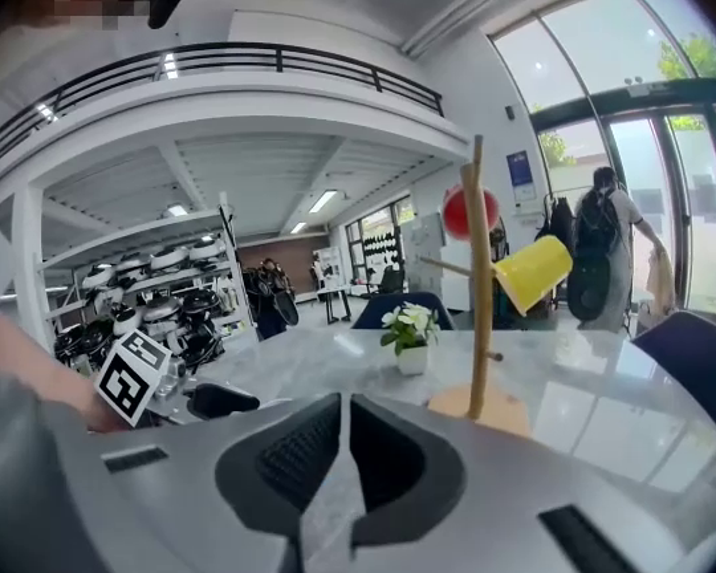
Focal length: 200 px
Q1. Say which is more distant from the camera: the wooden mug tree near (x=479, y=287) or the yellow cup near (x=529, y=273).
A1. wooden mug tree

Q2. From this vantage point, how far off is the spot at pixel (x=379, y=391) in centimeters? Digits only.
A2. 35.9

Q3. Which one is more in the foreground, the red cup near (x=462, y=211) or the spot at pixel (x=296, y=244)?
A3. red cup near (x=462, y=211)

Q4. The spot at pixel (x=200, y=260) and the spot at pixel (x=528, y=348): which of them is farther from the lens?
A4. spot at pixel (x=200, y=260)

Q5. How far off is the spot at pixel (x=178, y=352) from whoever took this picture in centimeters? Digits only.
A5. 113.3

